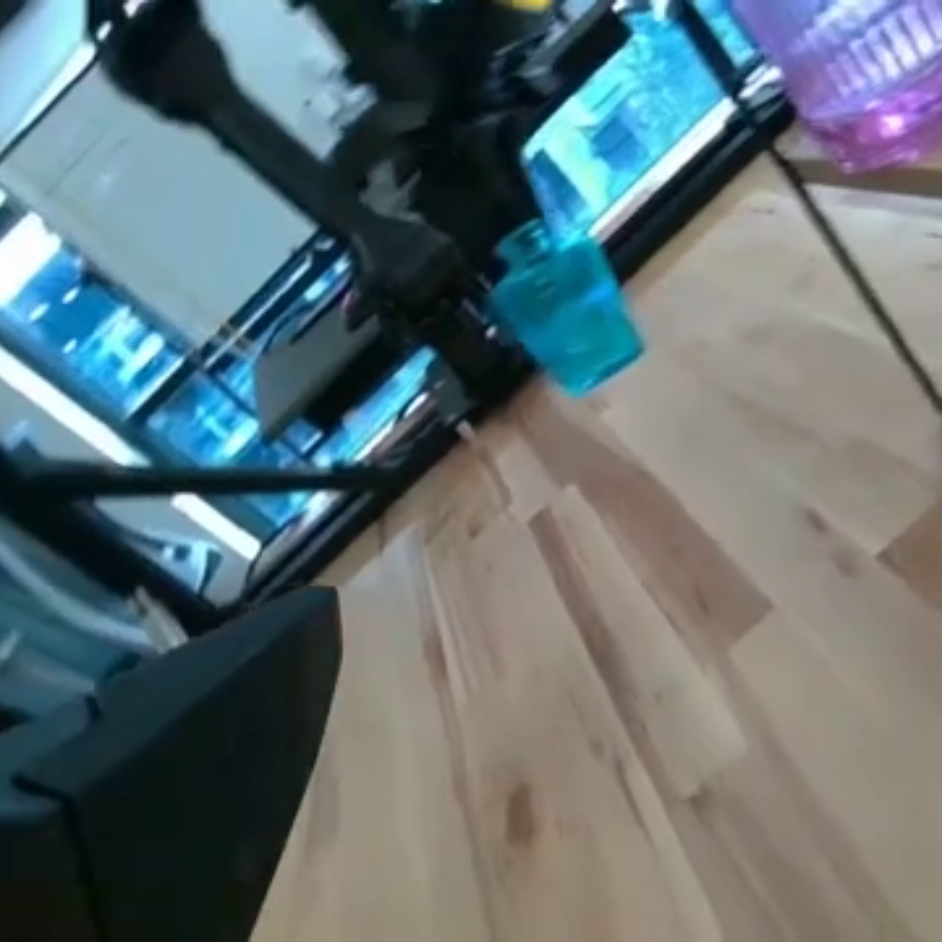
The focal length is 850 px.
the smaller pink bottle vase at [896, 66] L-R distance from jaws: right by 8 cm
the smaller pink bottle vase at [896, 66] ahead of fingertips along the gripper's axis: 16 cm
